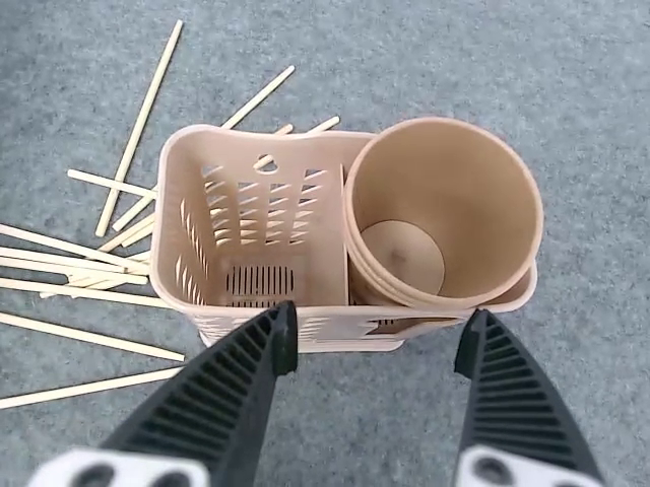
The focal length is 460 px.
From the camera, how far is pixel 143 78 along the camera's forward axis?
13.88 inches

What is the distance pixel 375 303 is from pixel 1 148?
0.959 feet

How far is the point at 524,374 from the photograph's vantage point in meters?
0.10

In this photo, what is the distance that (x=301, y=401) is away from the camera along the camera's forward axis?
0.978ft

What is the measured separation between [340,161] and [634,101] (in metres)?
0.39

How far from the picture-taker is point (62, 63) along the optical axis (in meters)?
0.34

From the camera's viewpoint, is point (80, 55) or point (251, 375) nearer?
point (251, 375)

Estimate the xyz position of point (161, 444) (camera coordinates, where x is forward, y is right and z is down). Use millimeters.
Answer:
(82, -31, 36)

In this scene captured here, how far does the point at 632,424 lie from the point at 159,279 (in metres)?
0.35

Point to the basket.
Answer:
[204, 228]

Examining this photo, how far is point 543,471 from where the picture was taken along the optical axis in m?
0.07

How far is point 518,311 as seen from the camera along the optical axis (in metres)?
0.35

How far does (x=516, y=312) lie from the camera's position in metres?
0.35

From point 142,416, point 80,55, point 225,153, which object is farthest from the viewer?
point 80,55

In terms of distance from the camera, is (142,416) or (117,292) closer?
(142,416)

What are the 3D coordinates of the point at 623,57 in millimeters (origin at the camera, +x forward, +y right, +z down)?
(459, 288, -188)

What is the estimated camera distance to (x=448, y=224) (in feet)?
0.74

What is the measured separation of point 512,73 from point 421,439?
329mm
